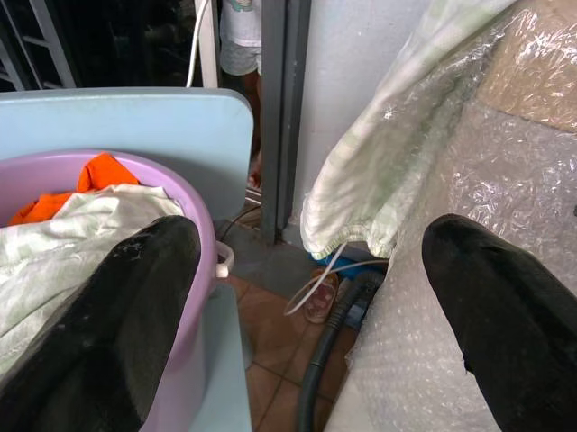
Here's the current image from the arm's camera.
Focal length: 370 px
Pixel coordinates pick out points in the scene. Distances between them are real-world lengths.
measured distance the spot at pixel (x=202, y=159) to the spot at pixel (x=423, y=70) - 33 cm
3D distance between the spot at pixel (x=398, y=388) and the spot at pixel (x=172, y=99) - 36 cm
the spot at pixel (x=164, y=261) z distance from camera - 8 cm
